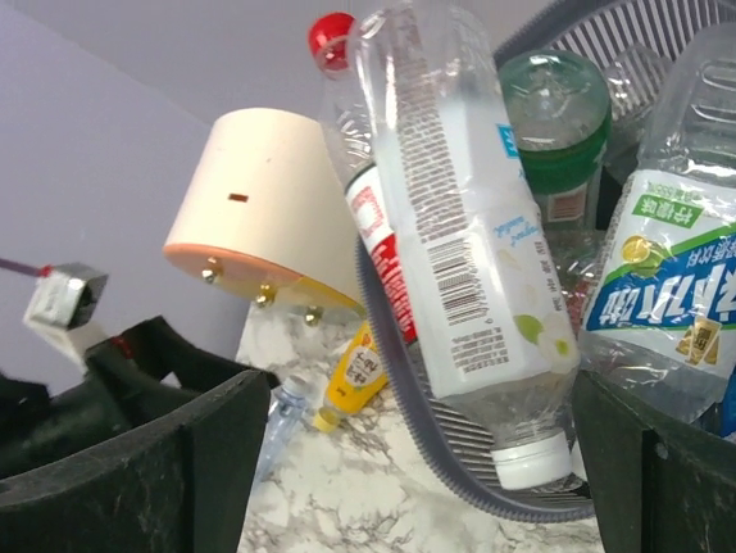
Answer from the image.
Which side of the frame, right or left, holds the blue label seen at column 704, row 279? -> Right.
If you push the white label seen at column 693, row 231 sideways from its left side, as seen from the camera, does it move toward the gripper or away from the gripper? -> Away from the gripper.
